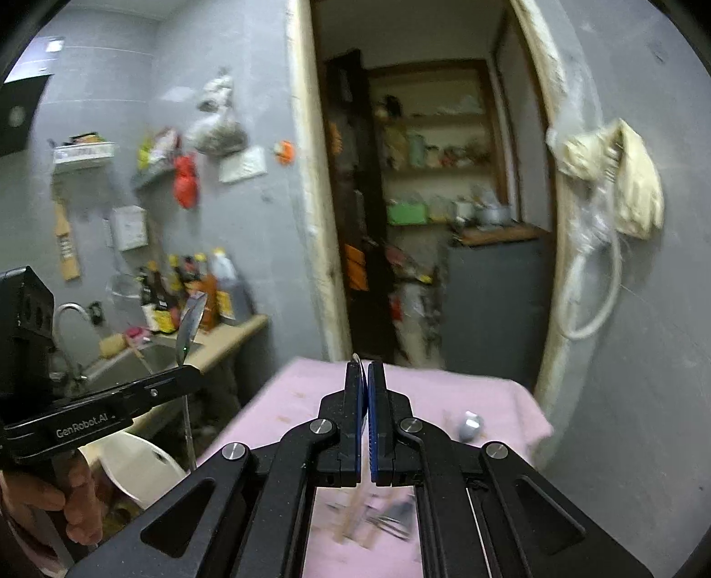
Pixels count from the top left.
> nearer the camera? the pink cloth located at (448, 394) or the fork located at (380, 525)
The fork
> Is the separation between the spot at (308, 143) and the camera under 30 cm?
No
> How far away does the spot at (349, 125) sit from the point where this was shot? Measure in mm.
1391 mm
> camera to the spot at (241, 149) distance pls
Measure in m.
0.742 m
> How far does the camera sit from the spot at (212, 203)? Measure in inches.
33.2 in
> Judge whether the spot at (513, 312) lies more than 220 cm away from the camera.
No
